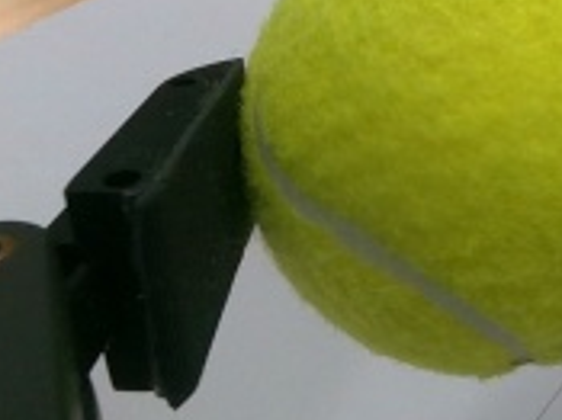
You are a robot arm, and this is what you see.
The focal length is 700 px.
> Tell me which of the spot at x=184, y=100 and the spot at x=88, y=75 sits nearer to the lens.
Comparing the spot at x=184, y=100 with the spot at x=88, y=75, the nearer to the camera is the spot at x=184, y=100.
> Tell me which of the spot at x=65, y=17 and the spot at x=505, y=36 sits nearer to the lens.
Comparing the spot at x=65, y=17 with the spot at x=505, y=36, the nearer to the camera is the spot at x=505, y=36.
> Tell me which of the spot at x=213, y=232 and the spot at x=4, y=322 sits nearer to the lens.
Comparing the spot at x=213, y=232 with the spot at x=4, y=322, the nearer to the camera is the spot at x=4, y=322.
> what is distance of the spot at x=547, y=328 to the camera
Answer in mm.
The z-distance from the camera to the spot at x=547, y=328 is 69 millimetres.
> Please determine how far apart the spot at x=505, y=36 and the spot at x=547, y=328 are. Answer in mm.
The real-world distance between the spot at x=505, y=36 and the spot at x=547, y=328 is approximately 31 millimetres.
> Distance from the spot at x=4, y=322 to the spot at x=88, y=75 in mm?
The straight-line distance between the spot at x=88, y=75 and the spot at x=4, y=322 is 298 millimetres.
